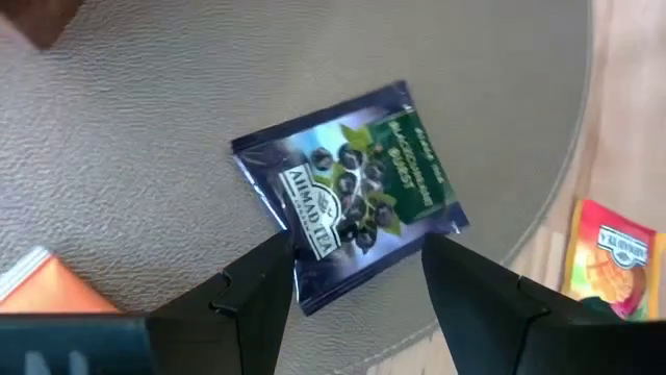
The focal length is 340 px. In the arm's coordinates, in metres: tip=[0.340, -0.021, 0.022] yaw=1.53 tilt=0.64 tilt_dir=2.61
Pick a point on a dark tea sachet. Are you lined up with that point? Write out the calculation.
Dark tea sachet: at (350, 195)
Spot straight below the gripper: (353, 250)
Error right in the image ≈ -0.002 m
Error up in the image ≈ 0.020 m
Image right, in the arm's axes = (cos(yaw), sin(yaw)) = (cos(1.53), sin(1.53)) = (0.041, 0.999)
Image up, in the arm's axes = (-sin(yaw), cos(yaw)) = (-0.999, 0.041)
Move = error right × image right + error up × image up = -0.002 × (0.041, 0.999) + 0.020 × (-0.999, 0.041) = (-0.020, -0.001) m
Target = tip + move = (0.340, -0.021) + (-0.020, -0.001) = (0.320, -0.022) m
Distance to move = √((-0.020)² + (-0.001)²) = 0.02002 m
Lined up (within 0.02 m)? 0.02002 ≥ 0.02, so no
